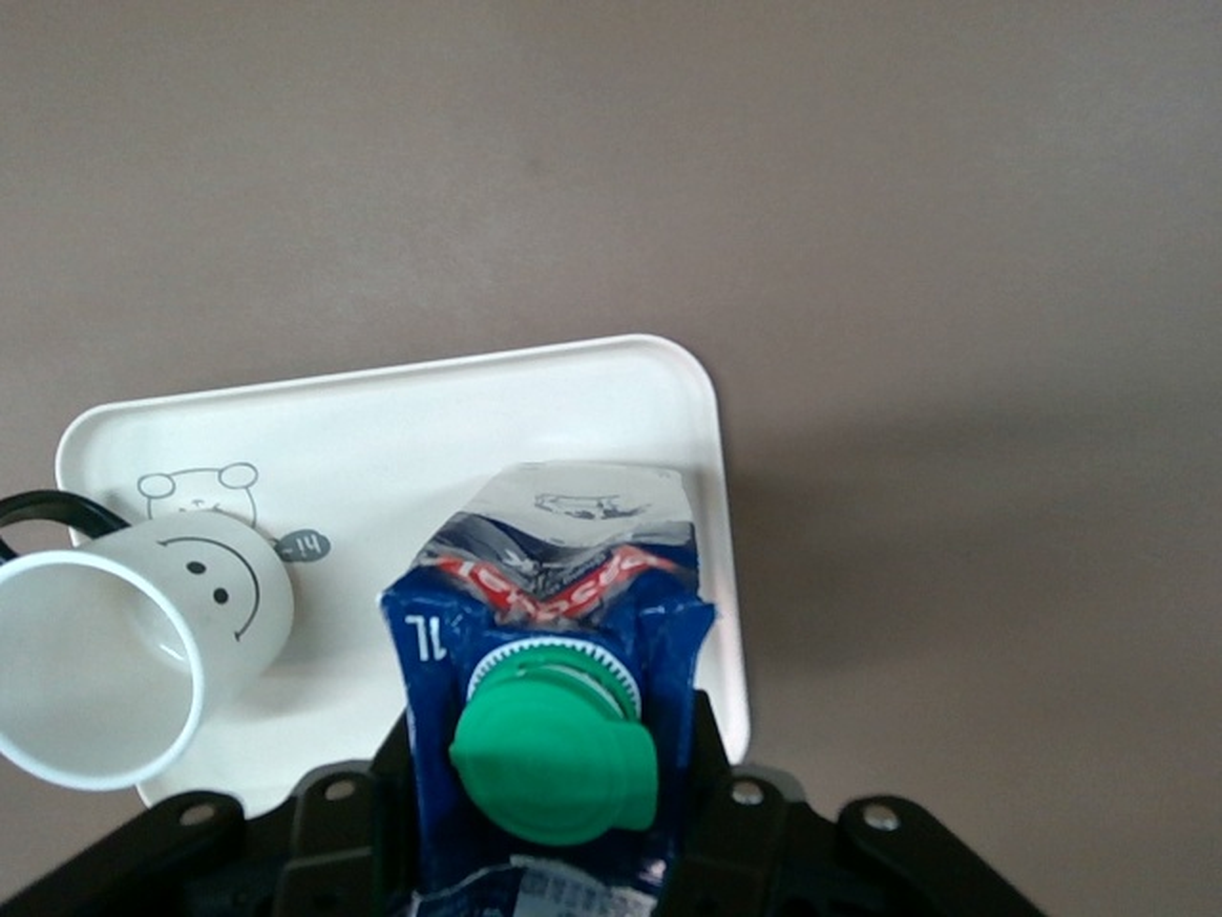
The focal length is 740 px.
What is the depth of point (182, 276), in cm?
33.9
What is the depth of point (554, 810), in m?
0.13
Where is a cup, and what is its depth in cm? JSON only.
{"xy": [138, 629], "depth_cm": 34.0}
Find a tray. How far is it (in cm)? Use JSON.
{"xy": [346, 467], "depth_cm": 34.5}
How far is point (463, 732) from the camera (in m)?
0.13
